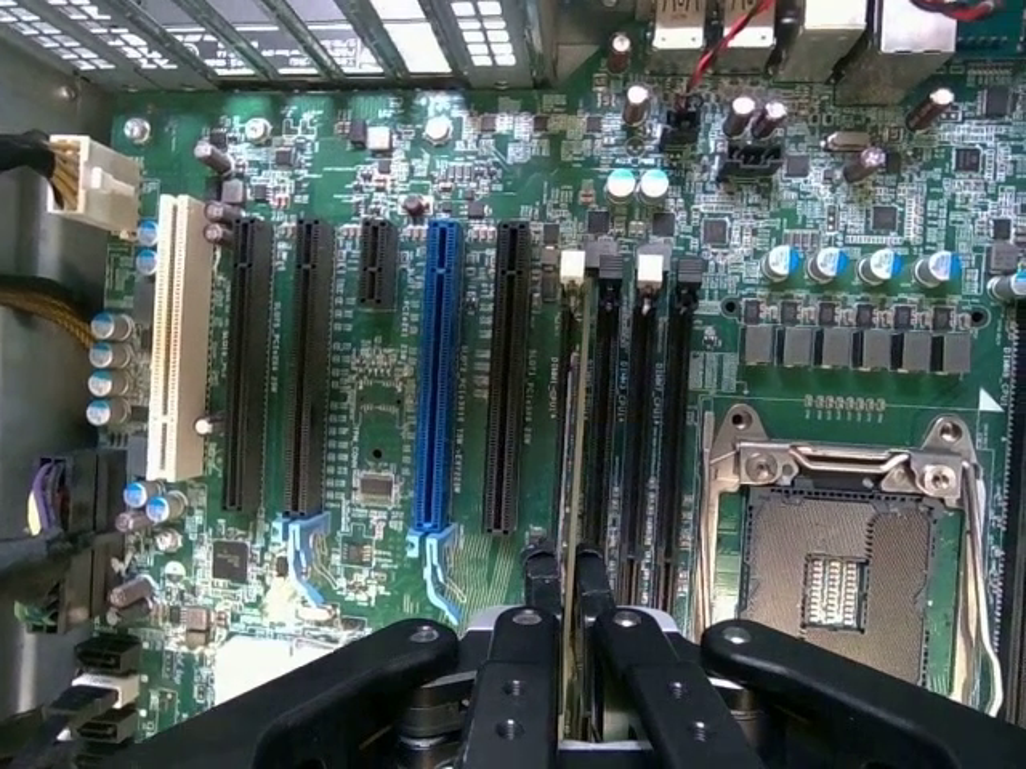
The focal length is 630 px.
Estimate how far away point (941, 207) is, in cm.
17.3
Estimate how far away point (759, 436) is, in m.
0.178
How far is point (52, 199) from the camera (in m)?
0.179
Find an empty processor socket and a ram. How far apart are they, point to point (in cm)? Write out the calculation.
Empty processor socket: at (836, 561), depth: about 17.5 cm
Ram: at (568, 434), depth: about 18.3 cm
Difference across the image: about 8.2 cm
Depth difference = 18.3 - 17.5 = 0.8 cm
Distance = sqrt(difference across the image^2 + depth difference^2) = sqrt(8.2^2 + 0.8^2) = 8.2 cm
